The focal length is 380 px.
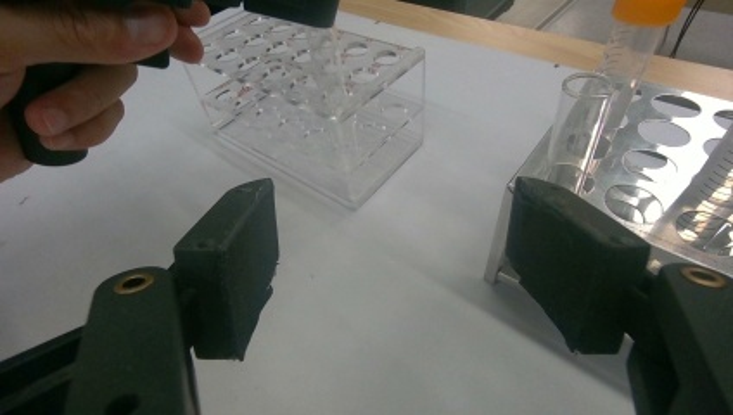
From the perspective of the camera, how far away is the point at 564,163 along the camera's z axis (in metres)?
0.140

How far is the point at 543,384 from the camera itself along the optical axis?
0.166m

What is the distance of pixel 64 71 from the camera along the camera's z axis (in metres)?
0.154

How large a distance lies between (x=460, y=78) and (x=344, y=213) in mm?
177

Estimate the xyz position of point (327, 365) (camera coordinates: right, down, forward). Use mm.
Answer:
(-18, 76, 180)

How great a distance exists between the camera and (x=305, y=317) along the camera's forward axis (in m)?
0.197

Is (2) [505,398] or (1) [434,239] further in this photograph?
(1) [434,239]

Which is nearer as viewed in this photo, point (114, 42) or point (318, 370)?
point (114, 42)

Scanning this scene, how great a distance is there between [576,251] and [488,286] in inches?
5.17

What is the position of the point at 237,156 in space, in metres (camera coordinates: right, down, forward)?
(-0.099, -0.039, 0.289)

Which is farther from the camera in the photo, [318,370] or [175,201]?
[175,201]

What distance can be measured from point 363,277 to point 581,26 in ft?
7.081

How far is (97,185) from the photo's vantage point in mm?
279

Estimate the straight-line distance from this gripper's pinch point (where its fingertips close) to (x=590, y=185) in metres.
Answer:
0.085

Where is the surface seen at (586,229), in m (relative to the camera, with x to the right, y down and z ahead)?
(0.043, 0.004, 0.073)

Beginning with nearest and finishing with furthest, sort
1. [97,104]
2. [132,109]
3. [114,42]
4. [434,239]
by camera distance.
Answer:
[114,42]
[97,104]
[434,239]
[132,109]

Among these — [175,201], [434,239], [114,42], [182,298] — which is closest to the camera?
[182,298]

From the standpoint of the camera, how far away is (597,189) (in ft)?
0.465

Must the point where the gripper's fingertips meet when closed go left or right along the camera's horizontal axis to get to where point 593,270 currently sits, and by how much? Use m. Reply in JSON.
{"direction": "right", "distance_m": 0.034}

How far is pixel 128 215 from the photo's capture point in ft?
0.841

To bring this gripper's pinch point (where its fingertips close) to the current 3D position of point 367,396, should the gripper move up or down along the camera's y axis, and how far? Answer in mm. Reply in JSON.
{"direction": "down", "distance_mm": 79}

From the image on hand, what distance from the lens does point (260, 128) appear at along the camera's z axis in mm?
262

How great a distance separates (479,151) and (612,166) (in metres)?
0.125

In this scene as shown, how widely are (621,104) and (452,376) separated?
139mm

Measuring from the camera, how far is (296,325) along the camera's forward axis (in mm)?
194

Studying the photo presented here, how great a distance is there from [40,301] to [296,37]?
22.7cm

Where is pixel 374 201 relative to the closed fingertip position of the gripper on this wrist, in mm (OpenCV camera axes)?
(-3, -10, 135)
